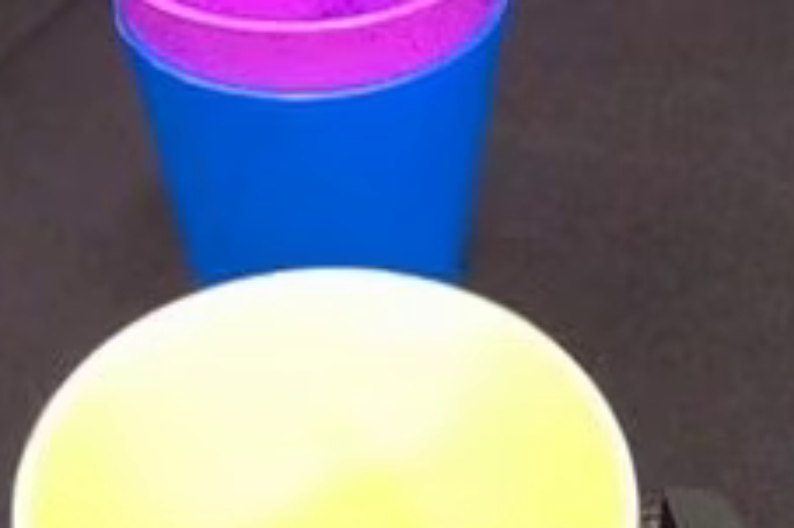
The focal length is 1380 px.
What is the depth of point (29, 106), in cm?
33.7
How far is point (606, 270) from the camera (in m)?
0.280
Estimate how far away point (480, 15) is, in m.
0.202
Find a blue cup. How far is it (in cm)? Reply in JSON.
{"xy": [358, 176], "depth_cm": 20.7}
